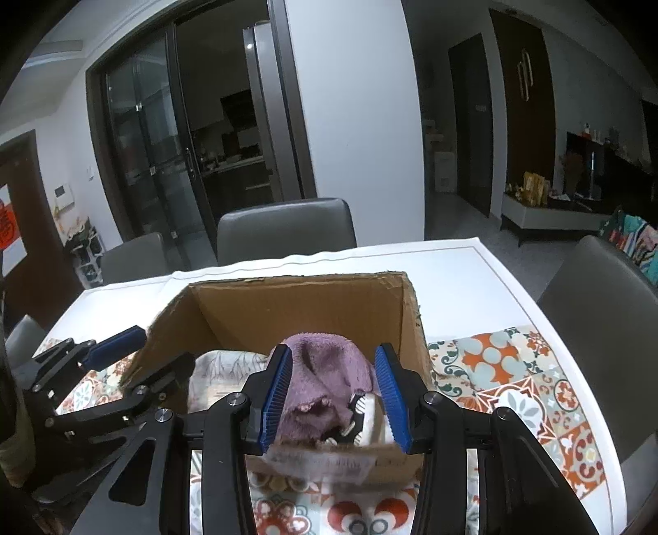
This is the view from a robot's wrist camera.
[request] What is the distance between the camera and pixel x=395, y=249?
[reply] I'd estimate 54.9 cm.
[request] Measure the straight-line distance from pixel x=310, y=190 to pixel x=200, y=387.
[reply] About 124.9 cm.
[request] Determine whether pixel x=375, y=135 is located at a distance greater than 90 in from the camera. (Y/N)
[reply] N.
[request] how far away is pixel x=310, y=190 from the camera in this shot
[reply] Pixel x=310, y=190 sits about 129.8 cm away.
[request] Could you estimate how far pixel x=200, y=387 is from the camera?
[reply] Its depth is about 20.1 cm.
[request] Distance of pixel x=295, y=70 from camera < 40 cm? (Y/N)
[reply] N.
